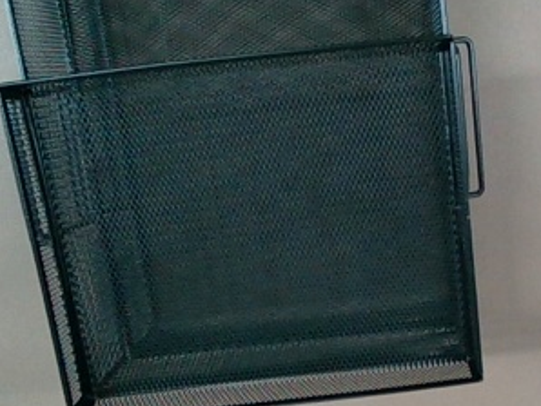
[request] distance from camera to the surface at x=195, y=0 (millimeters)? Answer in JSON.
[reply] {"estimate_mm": 533}
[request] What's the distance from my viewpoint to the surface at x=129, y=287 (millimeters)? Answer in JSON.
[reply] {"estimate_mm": 537}
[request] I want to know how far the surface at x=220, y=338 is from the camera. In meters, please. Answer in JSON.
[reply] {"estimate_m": 0.544}
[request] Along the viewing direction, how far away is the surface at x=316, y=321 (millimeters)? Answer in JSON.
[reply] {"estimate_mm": 536}
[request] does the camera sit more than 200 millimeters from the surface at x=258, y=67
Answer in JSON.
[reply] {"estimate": true}
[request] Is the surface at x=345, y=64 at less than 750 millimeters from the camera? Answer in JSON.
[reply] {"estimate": true}
